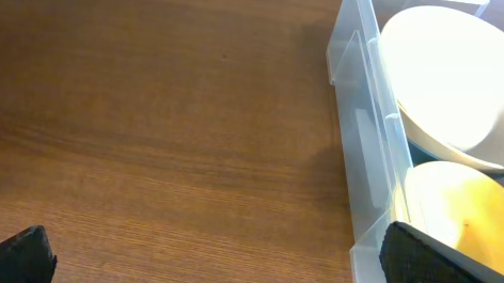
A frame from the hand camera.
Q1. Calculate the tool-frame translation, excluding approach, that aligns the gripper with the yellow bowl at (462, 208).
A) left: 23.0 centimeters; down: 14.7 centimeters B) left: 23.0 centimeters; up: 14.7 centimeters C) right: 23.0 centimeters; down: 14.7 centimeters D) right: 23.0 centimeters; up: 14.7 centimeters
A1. C)

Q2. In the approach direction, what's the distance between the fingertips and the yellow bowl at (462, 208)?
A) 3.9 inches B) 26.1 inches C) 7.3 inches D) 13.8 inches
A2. C)

